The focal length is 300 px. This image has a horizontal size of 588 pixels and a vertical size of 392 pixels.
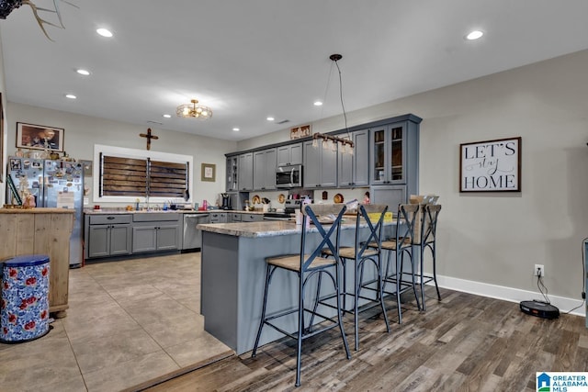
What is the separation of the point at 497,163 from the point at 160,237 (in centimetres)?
554

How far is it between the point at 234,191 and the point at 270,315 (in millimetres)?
5314

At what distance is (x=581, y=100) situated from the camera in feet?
10.1

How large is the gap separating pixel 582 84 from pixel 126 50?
4.71 m

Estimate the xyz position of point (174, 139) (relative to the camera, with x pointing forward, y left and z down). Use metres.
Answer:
(6.68, 2.64, -1.25)

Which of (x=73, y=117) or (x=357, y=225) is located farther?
(x=73, y=117)

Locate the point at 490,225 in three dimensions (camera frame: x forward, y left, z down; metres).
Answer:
(3.63, -2.35, 0.35)

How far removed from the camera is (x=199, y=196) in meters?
7.10

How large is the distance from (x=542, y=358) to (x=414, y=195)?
7.59 feet

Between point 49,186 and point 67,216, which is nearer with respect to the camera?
point 67,216

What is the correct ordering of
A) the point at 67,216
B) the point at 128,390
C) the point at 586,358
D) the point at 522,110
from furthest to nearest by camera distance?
the point at 522,110
the point at 67,216
the point at 586,358
the point at 128,390

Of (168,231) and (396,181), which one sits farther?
(168,231)

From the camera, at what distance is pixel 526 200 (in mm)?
3365

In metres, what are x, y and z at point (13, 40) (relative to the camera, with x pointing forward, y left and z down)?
(3.03, 2.80, -1.55)

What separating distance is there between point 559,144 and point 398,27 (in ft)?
7.02

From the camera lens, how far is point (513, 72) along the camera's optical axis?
3494 millimetres

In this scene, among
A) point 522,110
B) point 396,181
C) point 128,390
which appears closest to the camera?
point 128,390

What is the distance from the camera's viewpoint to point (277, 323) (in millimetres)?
2355

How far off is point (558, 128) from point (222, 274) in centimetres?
367

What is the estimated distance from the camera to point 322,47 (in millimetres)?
3086

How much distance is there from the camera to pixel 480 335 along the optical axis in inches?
98.9

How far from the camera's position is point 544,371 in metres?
1.98

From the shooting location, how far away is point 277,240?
7.73 ft
